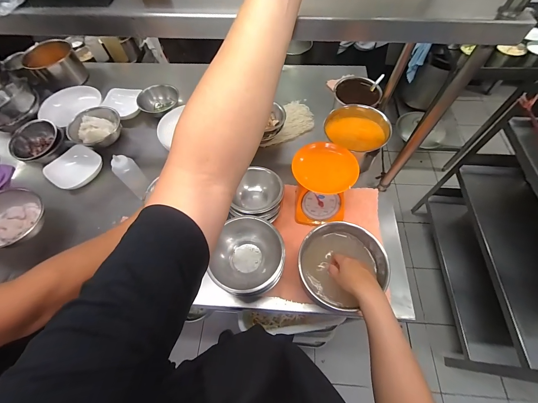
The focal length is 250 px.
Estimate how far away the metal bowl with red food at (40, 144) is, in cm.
81.3
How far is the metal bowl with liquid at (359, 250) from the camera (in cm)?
58.7
